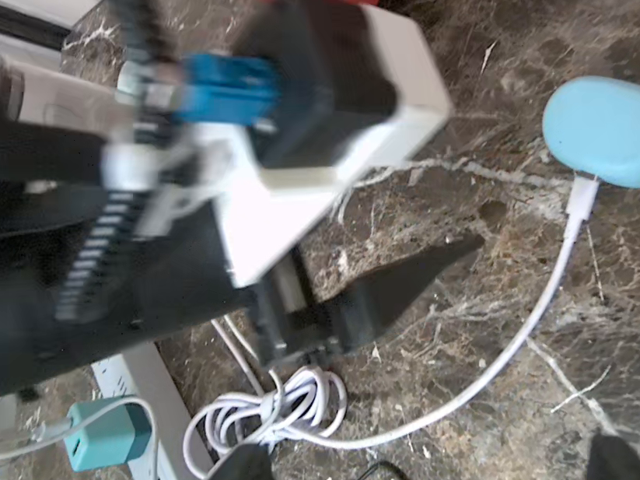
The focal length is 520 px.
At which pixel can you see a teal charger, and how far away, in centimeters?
(106, 435), 42.4 centimeters

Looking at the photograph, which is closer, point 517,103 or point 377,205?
point 517,103

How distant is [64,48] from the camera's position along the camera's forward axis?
2.698 ft

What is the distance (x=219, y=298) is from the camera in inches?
7.71

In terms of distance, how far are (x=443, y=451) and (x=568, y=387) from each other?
0.079m

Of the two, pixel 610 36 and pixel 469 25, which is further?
pixel 469 25

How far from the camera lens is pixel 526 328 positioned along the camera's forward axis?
0.795ft

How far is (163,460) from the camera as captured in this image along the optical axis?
427mm

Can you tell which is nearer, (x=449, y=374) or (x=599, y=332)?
(x=599, y=332)

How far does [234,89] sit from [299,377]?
256mm

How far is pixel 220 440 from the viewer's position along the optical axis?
39.9 cm

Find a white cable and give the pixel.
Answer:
(534,322)

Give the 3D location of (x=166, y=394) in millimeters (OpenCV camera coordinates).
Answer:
(-116, 112, 475)

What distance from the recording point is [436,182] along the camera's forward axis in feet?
0.963

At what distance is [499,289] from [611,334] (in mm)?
59

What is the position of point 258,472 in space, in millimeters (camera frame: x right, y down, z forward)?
(-9, 36, 97)

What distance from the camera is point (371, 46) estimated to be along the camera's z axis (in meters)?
0.119

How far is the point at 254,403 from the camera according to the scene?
0.379 metres

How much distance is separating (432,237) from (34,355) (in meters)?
0.187
